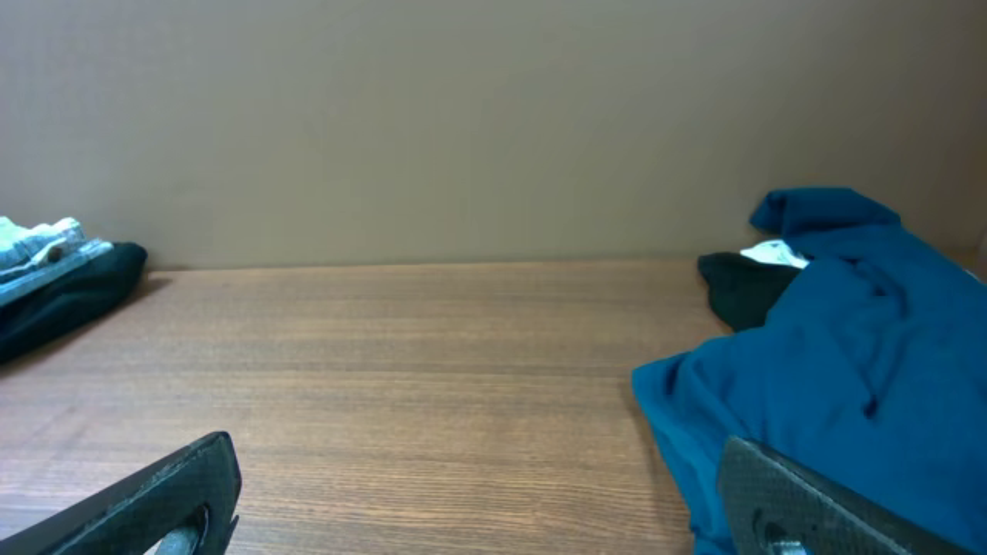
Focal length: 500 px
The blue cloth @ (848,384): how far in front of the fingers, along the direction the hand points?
210 mm
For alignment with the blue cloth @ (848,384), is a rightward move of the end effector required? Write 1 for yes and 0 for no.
1
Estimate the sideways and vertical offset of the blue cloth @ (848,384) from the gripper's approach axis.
right: 247 mm; down: 139 mm
